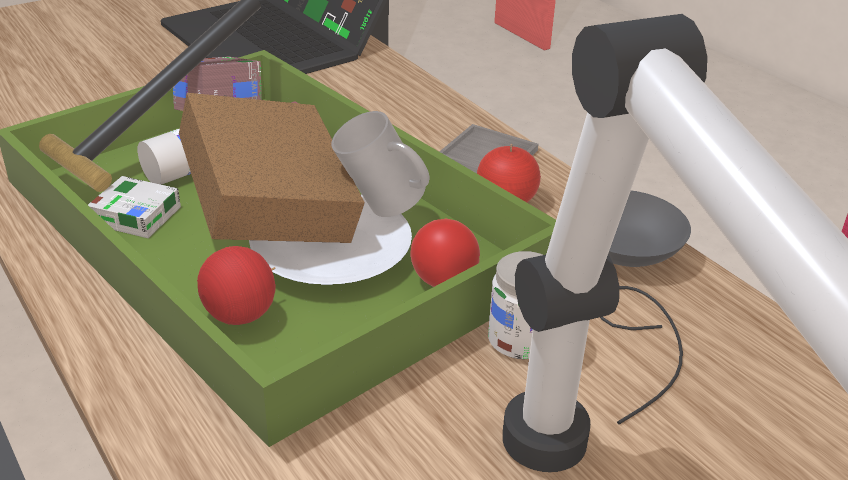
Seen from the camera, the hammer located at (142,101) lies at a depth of one hundred twenty-two centimetres.
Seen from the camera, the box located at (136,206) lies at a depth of one hundred fifteen centimetres.
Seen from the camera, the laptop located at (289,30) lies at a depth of one hundred sixty-four centimetres.
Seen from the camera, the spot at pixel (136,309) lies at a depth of one hundred three centimetres.
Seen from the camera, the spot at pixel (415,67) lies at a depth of one hundred fifty-six centimetres.
